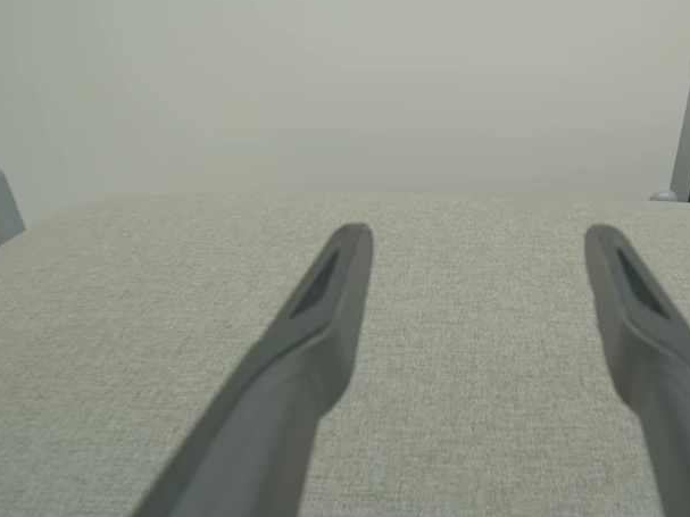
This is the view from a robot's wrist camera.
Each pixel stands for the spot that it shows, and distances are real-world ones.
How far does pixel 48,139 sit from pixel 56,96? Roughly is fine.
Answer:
roughly 8 centimeters
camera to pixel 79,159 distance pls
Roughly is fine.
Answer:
roughly 93 centimeters
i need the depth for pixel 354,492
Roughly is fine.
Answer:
roughly 23 centimeters
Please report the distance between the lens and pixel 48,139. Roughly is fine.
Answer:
roughly 92 centimeters
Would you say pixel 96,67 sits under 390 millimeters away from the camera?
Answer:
no
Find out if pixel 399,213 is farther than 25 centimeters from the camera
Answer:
yes
